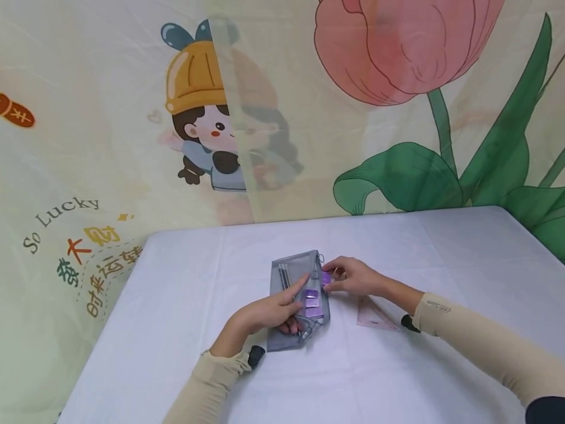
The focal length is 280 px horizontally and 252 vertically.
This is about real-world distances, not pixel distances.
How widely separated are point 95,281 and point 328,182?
0.62m

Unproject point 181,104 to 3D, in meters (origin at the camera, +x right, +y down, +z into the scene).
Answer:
(-0.190, -0.226, 0.541)

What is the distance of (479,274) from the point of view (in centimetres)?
57.5

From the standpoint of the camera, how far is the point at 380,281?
1.555ft

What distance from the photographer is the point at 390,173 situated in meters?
0.63

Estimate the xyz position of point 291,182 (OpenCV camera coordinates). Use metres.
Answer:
(0.023, -0.077, 0.659)

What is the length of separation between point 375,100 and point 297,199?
310 mm

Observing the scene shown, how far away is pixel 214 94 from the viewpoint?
1.679 feet

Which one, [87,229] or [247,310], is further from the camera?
[87,229]

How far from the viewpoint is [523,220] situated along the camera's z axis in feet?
2.28

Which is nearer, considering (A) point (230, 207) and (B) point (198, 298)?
(B) point (198, 298)

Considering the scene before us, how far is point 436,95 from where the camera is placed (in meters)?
0.49

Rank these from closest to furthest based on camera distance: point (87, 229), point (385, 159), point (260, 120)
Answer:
point (260, 120) → point (385, 159) → point (87, 229)

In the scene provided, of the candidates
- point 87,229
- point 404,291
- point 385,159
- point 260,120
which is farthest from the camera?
point 87,229

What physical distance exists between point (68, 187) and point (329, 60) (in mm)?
580

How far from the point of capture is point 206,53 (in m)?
0.46

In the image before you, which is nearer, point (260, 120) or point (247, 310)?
point (247, 310)

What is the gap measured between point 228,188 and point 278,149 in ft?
0.56

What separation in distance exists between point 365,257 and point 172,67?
0.57 m

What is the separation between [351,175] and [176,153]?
394 mm

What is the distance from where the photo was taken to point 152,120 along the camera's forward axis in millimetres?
569

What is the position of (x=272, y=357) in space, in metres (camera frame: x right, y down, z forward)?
(-0.017, 0.286, 0.493)

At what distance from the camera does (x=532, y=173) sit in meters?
0.64
